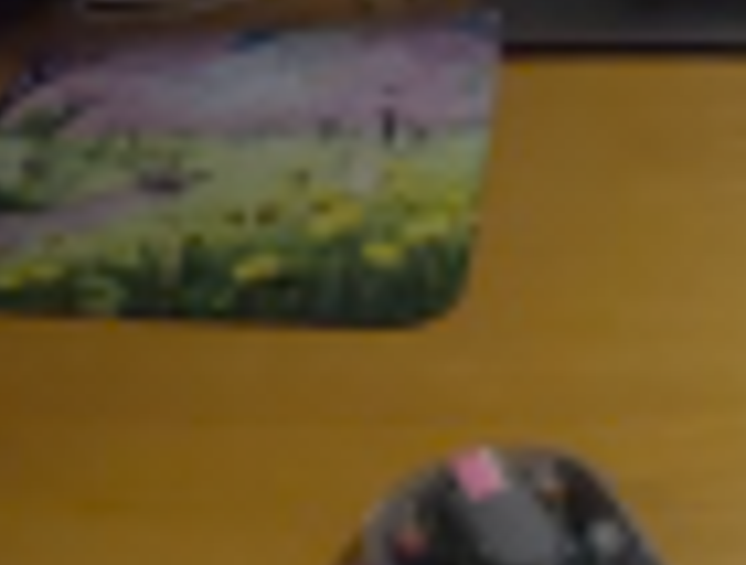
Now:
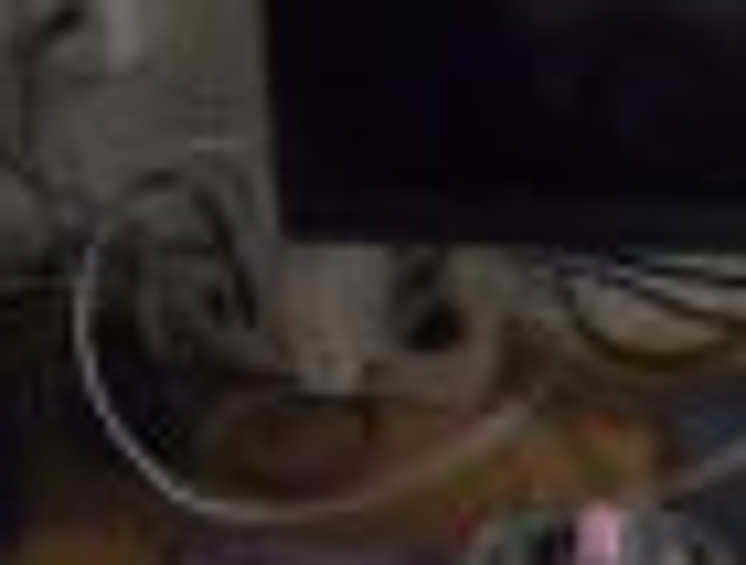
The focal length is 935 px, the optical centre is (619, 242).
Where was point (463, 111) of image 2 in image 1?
out of view
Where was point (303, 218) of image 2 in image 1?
out of view
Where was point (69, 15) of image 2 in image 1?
out of view
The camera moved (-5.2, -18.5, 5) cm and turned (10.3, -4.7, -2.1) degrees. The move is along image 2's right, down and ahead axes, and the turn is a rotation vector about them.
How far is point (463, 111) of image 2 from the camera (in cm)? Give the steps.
Match in image 1: out of view, so can't triangulate
Depth by eye ≈ 31.4 cm
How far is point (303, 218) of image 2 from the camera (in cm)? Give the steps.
Match in image 1: out of view, so can't triangulate
Depth by eye ≈ 33.2 cm
